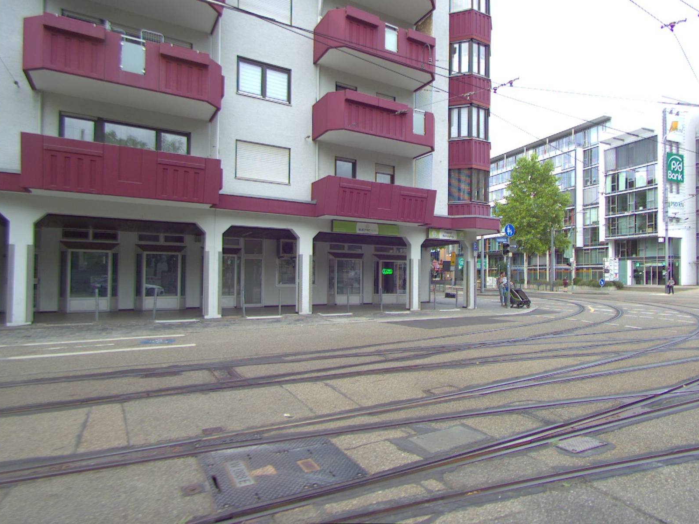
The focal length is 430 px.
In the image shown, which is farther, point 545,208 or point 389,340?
point 545,208

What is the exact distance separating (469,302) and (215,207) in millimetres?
11747

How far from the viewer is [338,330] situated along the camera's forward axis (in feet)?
34.6

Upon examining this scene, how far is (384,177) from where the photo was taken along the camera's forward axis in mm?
17938

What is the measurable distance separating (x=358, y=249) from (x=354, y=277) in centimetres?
140

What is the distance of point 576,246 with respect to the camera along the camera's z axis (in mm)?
72112

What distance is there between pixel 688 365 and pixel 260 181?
41.2 ft

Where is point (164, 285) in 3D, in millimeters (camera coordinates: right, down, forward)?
(-7147, 873, 16846)

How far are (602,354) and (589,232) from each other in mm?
72359

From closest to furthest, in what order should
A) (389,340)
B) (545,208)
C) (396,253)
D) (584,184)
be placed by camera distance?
(389,340), (396,253), (545,208), (584,184)

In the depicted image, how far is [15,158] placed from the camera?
11794 millimetres

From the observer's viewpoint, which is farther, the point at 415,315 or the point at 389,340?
the point at 415,315

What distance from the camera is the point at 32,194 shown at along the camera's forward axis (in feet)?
39.1

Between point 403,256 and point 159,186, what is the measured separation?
32.4 ft

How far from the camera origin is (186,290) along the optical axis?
17.5 m

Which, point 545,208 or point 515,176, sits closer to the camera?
point 545,208

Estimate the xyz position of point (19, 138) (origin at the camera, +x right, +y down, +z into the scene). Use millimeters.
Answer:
(-7971, -2871, 10645)

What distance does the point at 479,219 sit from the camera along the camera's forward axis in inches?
721

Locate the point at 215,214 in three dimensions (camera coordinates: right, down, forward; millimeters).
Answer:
(-4361, -1494, 14190)

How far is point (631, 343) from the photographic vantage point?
870 cm

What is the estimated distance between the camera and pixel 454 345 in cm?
843

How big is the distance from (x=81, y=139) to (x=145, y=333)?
5.16m

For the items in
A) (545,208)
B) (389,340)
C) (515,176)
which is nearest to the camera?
(389,340)
